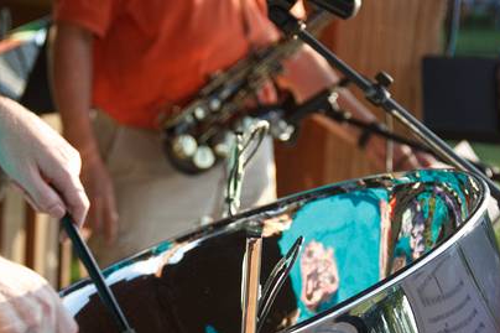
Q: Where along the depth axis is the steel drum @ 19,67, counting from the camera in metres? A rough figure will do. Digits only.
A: 4.9
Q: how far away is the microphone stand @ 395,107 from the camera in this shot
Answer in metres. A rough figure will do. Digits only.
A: 3.1
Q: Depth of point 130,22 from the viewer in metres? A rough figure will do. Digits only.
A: 4.3
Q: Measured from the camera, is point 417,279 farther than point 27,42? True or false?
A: False
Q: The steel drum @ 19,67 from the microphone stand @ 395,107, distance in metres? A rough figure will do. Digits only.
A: 2.1
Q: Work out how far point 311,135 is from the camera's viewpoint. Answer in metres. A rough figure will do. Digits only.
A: 5.4
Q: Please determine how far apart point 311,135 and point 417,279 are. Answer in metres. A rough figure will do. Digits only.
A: 2.9
